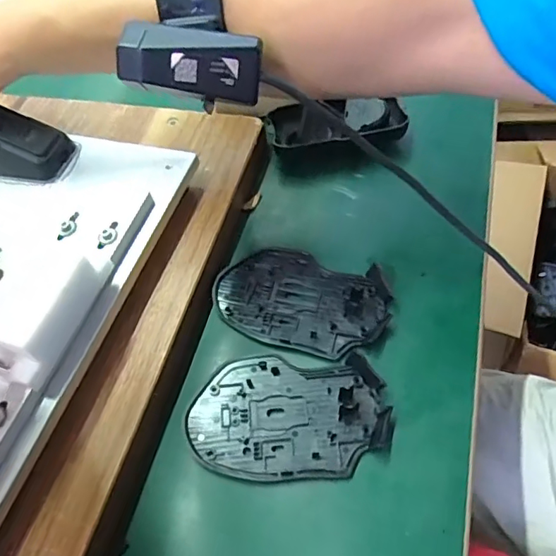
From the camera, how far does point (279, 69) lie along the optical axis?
0.929ft

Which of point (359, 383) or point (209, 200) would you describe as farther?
point (209, 200)

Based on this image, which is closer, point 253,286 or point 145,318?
point 145,318

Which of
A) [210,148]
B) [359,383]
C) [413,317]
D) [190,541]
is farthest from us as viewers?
[210,148]

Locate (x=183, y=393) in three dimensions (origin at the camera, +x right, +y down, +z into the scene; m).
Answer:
(-0.058, 0.071, 0.311)

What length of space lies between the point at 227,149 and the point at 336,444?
0.777 feet

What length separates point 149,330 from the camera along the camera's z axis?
1.036 ft

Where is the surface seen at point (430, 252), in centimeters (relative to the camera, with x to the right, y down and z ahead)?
(11.0, -1.8, 36.8)

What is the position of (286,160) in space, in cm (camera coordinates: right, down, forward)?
(0.7, -9.7, 41.9)

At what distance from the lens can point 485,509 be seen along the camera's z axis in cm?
45.5

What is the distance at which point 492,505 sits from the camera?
441mm

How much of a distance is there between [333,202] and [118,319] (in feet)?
0.610

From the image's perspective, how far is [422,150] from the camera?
16.39 inches

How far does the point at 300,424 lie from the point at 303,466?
2.4 cm

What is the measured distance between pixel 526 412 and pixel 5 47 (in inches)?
18.92

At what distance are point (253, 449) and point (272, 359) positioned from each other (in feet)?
0.186

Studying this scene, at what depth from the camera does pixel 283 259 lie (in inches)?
14.42

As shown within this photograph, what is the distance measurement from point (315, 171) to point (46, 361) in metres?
0.254

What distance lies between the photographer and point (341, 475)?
0.927ft

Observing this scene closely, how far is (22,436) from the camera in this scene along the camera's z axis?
10.21 inches

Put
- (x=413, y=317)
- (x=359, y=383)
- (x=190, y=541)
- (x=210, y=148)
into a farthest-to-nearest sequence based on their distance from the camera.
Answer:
1. (x=210, y=148)
2. (x=413, y=317)
3. (x=359, y=383)
4. (x=190, y=541)

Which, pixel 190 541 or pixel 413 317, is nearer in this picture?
pixel 190 541

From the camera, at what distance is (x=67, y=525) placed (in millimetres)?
258
